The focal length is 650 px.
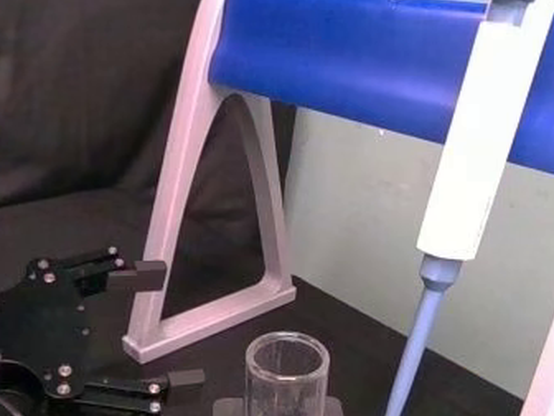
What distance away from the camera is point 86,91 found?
75.1 centimetres

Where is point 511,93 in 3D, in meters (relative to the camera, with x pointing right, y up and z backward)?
(0.098, 0.048, -0.281)

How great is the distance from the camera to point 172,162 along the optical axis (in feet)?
1.501

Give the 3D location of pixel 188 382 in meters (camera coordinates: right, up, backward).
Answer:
(-0.043, -0.085, -0.315)

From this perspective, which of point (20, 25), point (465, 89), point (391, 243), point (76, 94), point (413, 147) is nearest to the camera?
point (465, 89)

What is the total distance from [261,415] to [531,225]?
2.320 ft

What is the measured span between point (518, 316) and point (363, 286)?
0.245 metres

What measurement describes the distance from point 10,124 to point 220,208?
1.062 ft

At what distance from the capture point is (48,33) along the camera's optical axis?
69.9cm

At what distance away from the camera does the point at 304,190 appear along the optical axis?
1.043m

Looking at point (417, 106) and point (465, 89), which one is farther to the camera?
point (417, 106)

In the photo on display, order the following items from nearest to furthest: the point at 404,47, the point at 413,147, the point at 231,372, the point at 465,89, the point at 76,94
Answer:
the point at 465,89 < the point at 404,47 < the point at 231,372 < the point at 76,94 < the point at 413,147

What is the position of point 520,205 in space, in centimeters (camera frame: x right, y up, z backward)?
(28.3, 0.3, -78.0)

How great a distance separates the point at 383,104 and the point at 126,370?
274mm

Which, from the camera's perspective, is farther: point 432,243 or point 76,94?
point 76,94

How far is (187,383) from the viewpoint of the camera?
31.4 centimetres

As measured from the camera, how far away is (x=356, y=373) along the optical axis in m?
0.497

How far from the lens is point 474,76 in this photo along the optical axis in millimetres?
281

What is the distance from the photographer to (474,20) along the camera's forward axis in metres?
0.320

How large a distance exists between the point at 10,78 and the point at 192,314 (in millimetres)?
356

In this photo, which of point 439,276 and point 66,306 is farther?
point 66,306

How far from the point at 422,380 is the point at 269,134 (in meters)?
0.220

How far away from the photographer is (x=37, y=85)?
0.711 m
